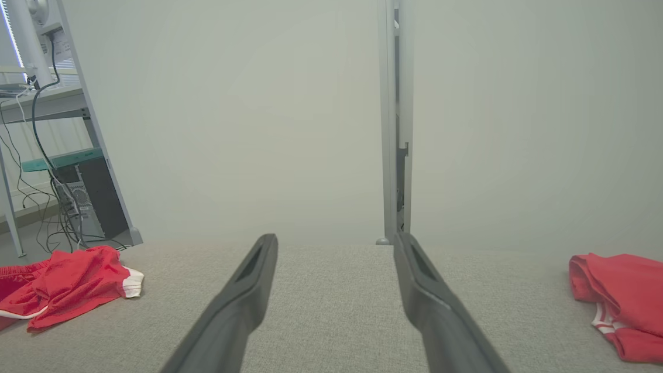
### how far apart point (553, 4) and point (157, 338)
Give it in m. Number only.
0.836

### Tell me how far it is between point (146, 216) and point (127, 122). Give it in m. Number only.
0.332

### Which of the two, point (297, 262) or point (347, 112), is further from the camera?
point (347, 112)

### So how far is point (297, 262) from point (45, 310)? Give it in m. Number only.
0.334

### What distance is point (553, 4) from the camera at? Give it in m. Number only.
0.562

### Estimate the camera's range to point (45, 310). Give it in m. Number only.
0.346

